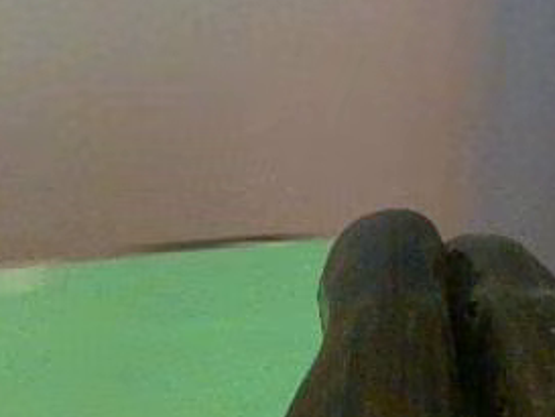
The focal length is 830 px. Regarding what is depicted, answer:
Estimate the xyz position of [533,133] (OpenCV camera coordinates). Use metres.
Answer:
(0.278, -0.082, 0.867)

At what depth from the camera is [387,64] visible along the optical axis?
81.1 cm

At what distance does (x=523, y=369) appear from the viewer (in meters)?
0.065

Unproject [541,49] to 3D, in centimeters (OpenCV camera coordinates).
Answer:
(27.6, -16.7, 83.3)

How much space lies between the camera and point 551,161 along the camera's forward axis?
886 mm

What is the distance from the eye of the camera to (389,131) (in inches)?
33.06

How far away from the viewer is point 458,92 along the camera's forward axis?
83.6cm

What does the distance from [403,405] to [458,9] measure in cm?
78.8

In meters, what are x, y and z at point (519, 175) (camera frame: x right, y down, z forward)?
(0.267, -0.036, 0.886)

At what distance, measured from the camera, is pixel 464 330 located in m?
0.075

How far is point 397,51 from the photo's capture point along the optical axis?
0.807m

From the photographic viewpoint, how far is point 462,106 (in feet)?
2.762

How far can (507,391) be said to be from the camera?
6.4 centimetres
